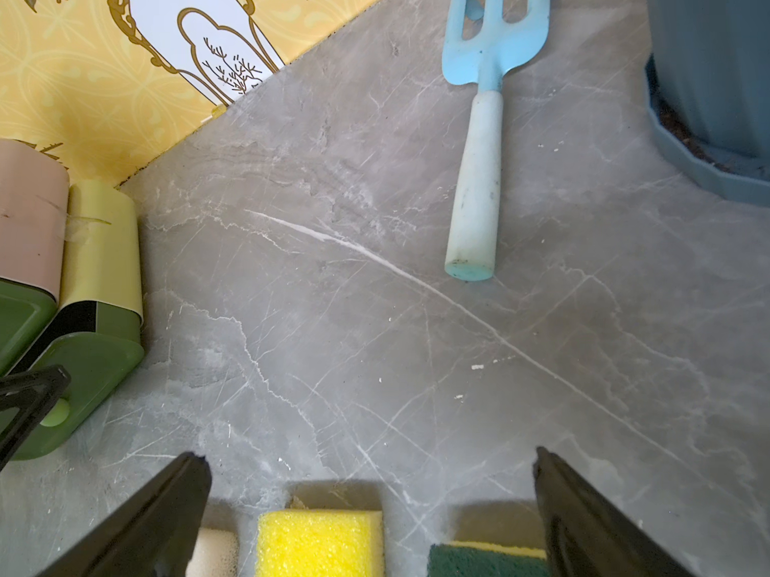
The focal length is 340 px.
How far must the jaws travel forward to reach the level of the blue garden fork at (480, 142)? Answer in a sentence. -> The fingertips would draw level with the blue garden fork at (480, 142) after a forward move of 5.7 inches.
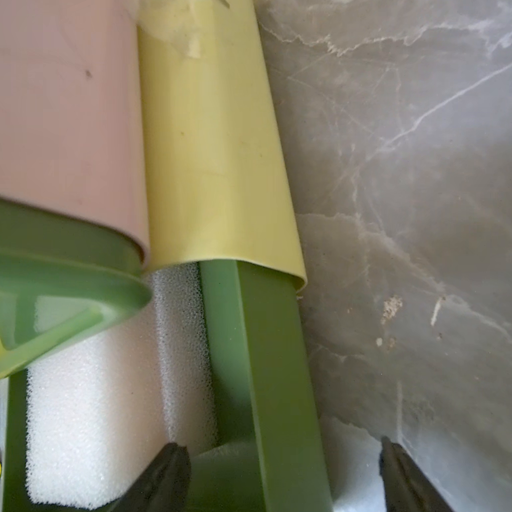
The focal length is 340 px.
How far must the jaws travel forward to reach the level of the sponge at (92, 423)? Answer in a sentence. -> The fingertips would draw level with the sponge at (92, 423) after a forward move of 0.9 inches.
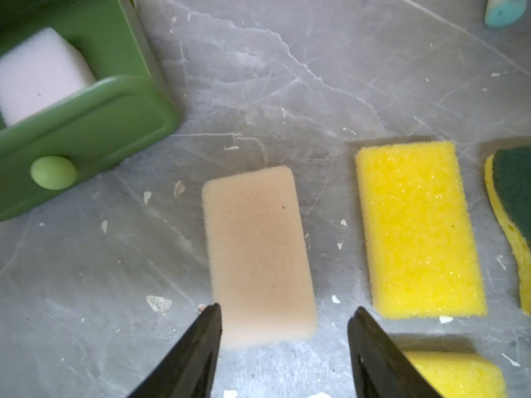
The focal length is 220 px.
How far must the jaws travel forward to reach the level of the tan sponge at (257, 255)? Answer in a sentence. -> The fingertips would draw level with the tan sponge at (257, 255) after a forward move of 2.4 inches.
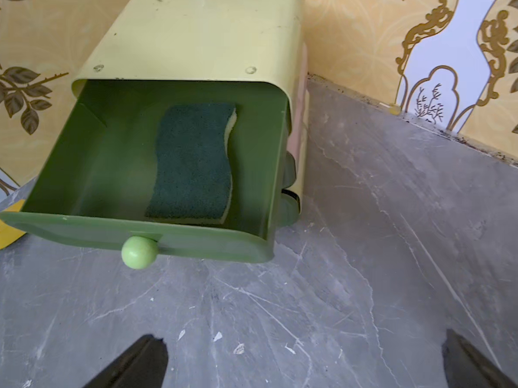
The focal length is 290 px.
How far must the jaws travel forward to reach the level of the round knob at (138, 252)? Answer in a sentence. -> The fingertips would draw level with the round knob at (138, 252) after a forward move of 4.0 inches.
